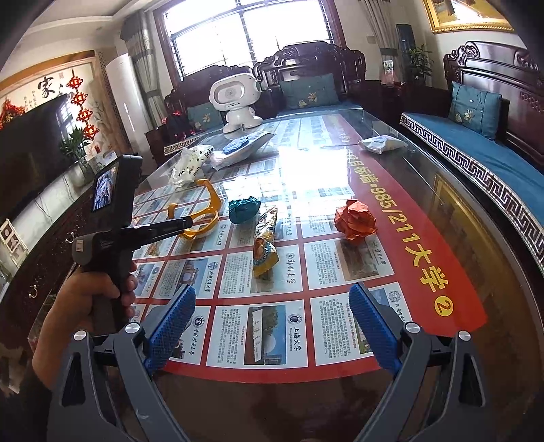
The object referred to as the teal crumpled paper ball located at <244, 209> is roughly 0.049 m long.
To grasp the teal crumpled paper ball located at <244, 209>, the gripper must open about 0.033 m.
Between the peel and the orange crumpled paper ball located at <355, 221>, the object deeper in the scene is the peel.
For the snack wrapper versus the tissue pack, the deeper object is the tissue pack.
